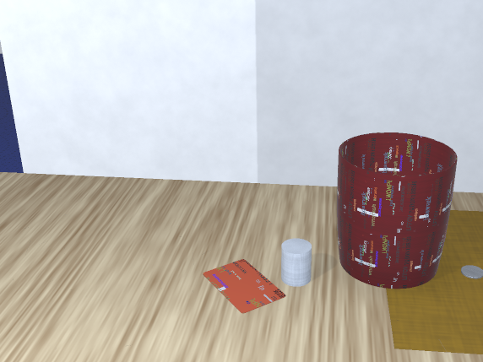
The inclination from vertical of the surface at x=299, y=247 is 90°.
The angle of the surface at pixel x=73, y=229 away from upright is 90°.
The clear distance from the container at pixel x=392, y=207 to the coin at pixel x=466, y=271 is 24mm.
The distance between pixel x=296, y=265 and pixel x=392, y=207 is 118mm.
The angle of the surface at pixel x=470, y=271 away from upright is 89°.
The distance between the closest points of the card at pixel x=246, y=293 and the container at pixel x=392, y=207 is 80mm.
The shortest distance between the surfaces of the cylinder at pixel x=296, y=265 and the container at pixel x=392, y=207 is 36mm.
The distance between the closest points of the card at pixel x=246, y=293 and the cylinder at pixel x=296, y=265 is 12mm.
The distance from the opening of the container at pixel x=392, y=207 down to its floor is 130mm.
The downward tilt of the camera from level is 25°.
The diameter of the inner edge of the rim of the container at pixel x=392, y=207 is 119mm.
